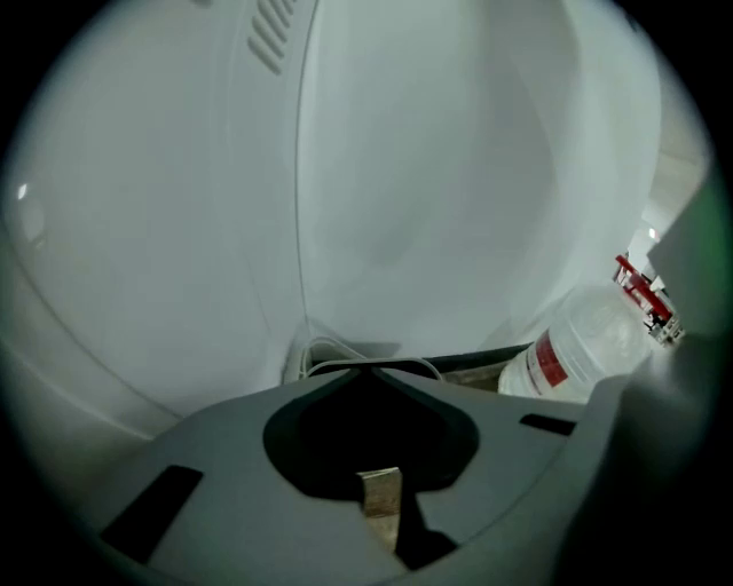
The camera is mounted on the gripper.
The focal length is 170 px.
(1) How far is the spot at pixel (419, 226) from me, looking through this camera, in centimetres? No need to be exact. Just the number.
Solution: 19
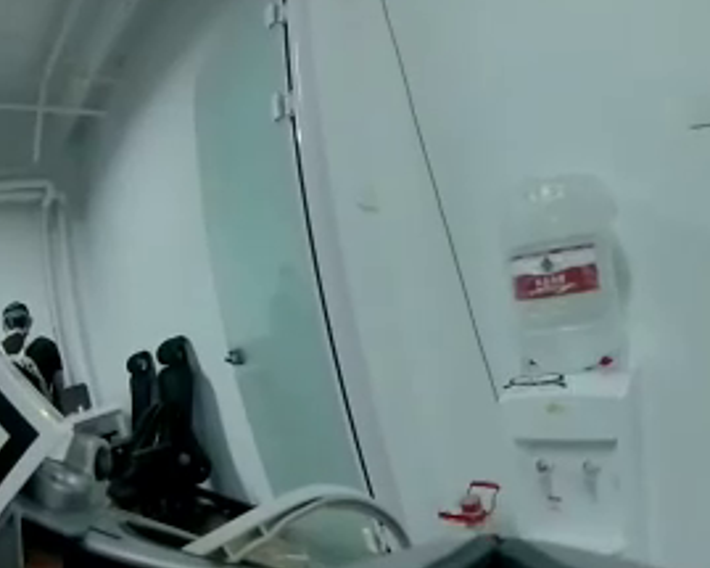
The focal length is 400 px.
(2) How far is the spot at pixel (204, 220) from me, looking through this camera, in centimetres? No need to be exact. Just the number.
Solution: 184
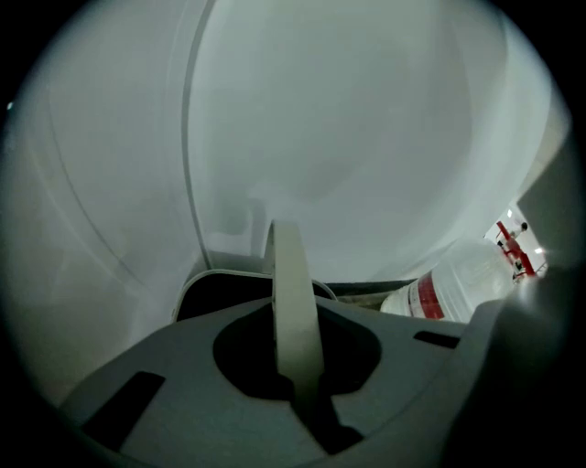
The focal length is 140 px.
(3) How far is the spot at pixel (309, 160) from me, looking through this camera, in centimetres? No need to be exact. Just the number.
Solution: 13
